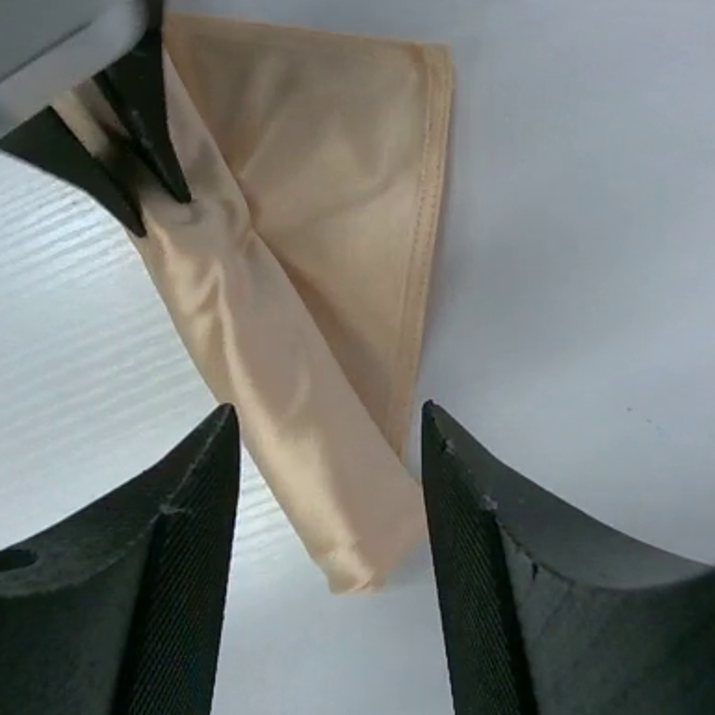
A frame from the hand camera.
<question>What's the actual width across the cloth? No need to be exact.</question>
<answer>approx. 0.09 m</answer>
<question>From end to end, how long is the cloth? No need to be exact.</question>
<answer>approx. 0.16 m</answer>
